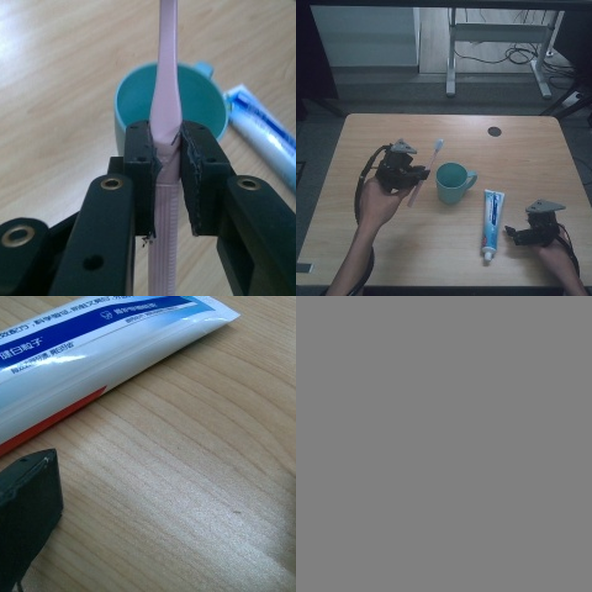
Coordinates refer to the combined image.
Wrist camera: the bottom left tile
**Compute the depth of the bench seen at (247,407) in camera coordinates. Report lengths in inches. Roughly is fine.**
It's roughly 5 inches from the lens.

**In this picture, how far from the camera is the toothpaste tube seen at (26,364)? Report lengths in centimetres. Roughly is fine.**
Roughly 10 centimetres from the viewpoint.

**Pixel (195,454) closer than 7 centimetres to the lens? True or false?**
False

